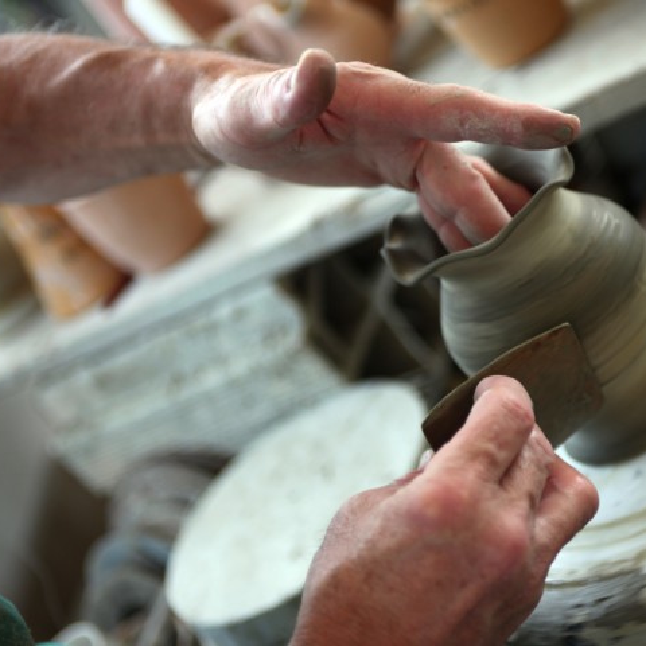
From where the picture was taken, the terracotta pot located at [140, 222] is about 1.178 m away.
